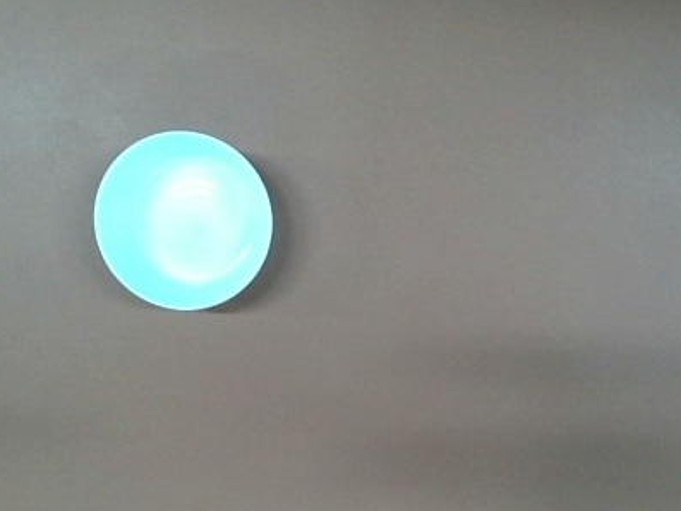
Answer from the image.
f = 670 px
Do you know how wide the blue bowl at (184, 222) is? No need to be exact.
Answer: 12cm
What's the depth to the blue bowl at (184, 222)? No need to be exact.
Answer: 48cm
